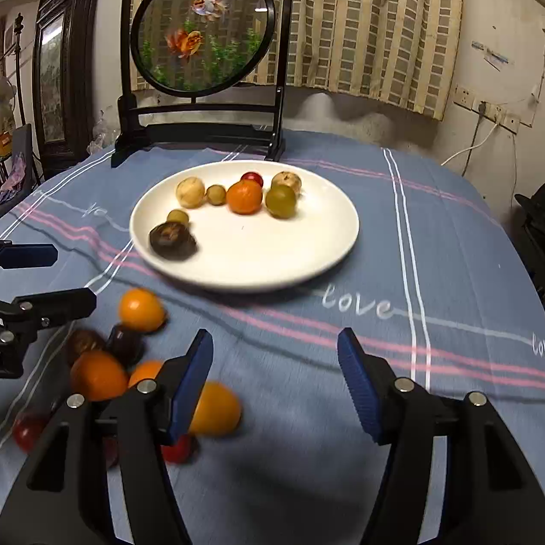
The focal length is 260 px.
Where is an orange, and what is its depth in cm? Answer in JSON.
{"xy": [243, 196], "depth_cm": 29.9}
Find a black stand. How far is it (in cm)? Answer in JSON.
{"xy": [135, 136], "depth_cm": 48.2}
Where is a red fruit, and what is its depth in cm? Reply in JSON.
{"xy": [250, 175], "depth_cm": 33.9}
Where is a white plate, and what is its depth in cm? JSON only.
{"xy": [260, 251], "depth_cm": 27.0}
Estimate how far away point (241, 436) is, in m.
0.14
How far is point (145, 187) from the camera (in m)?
0.36
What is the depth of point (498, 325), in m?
0.20
